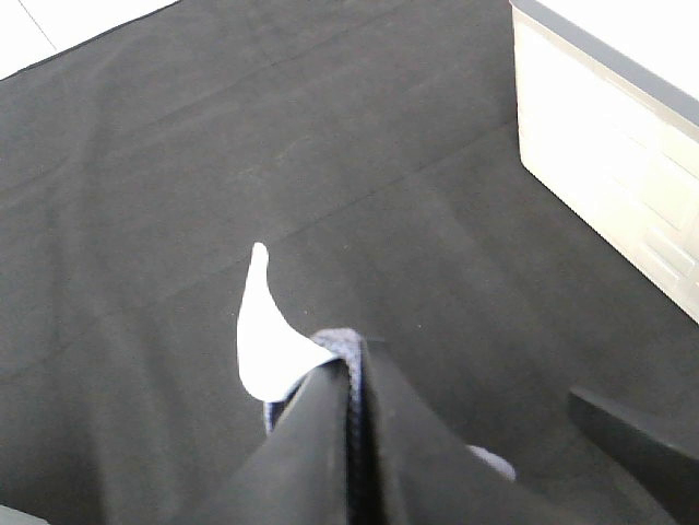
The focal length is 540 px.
Q: distance between pixel (358,346) and pixel (455,156) (centimeters)? A rough figure will do. Tell me briefly.
A: Around 52 cm.
Q: distance camera pixel (308,151)
Answer in centimeters. A rough figure will do. Tell me briefly.
A: Estimated at 67 cm.
Q: Estimate the camera's range to pixel (45,305). Answer in centimeters. A rough figure will do. Tell me briefly.
A: Roughly 61 cm from the viewpoint.
Q: Quick sanity check: pixel (428,153) more than 29 cm out from the camera? Return a boolean.
A: true
Q: I'm checking: pixel (455,156) further than 35 cm from the camera? Return a boolean.
A: true
Q: Check the photo: how much farther is pixel (40,81) than pixel (358,346) (centimeters)? A rough figure will do. Answer in a sentence.
A: That's about 79 cm.
Q: What's the range from the camera to pixel (450,299) (centimeters)? A rough figure will do. Answer in a sentence.
A: The camera is 51 cm from pixel (450,299).
